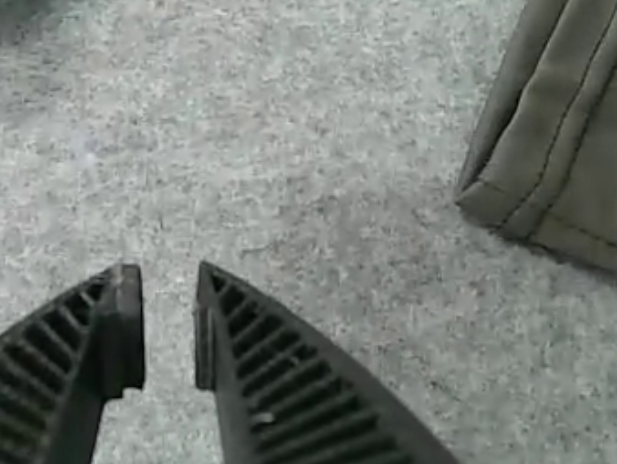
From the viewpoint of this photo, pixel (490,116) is 22.2 cm away.
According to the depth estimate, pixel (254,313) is 12.3 cm from the camera.
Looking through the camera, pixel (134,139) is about 21.4 cm away.
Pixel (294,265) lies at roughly 20.9 cm from the camera.
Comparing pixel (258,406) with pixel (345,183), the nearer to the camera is pixel (258,406).
